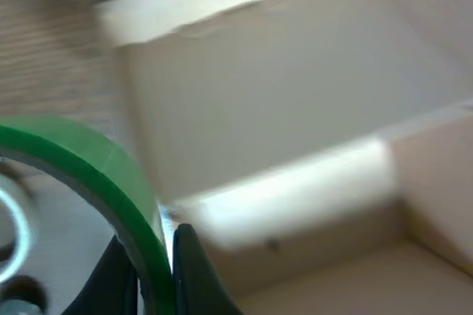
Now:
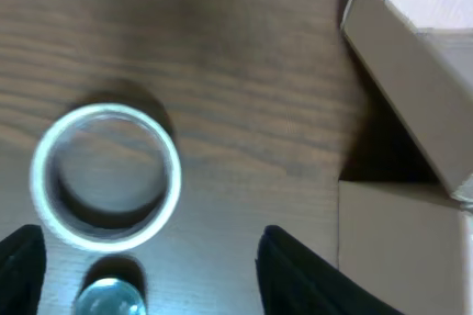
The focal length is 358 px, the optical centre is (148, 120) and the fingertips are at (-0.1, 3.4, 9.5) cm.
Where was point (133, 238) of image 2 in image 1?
[7, 270]
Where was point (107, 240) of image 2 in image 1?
out of view
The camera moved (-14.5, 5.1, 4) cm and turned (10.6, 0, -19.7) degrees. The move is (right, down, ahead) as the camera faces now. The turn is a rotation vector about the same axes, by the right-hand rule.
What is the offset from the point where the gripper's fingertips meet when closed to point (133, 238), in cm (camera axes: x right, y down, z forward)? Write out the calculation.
Same point in image 1: (7, 270)
Lens distortion: small
With the camera's turn undone = (7, 270) rotated by (-10.6, 0, 19.7) degrees = (-63, 290)
Parallax in x = -63 − 133 = -196 px
Pixels from centre = -63 − 148 = -211 px
Depth = (focal length × move right − pixels from centre × move ahead) / parallax = (358 × (-14.5) − (-211) × 4) / (-196) = (-5191 − (-844)) / (-196) = -4347 / (-196) = 22.2 cm
Right of the camera = (x − centre x) × depth / focal length = (133 − 148) × 22.2 / 358 = -0.9 cm
Down from the camera = (y − centre y) × depth / focal length = (238 − 120) × 22.2 / 358 = 7.3 cm
Offset = (right, down, depth) − fingertips = (-0.9, 7.3, 22.2) − (-0.1, 3.4, 9.5) = (-0.8, 3.9, 12.7) cm
Between the fingers? no
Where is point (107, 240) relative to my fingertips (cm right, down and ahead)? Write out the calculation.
Same point in image 1: out of view, so can't triangulate
Depth by eye ≈ 21.6 cm
Right of the camera = (x − centre x) × depth / focal length = (107 − 148) × 21.6 / 358 = -2.5 cm
Down from the camera = (y − centre y) × depth / focal length = (240 − 120) × 21.6 / 358 = 7.2 cm
Offset = (right, down, depth) − fingertips = (-2.5, 7.2, 21.6) − (-0.1, 3.4, 9.5) = (-2.4, 3.8, 12.1) cm
Between the fingers? no
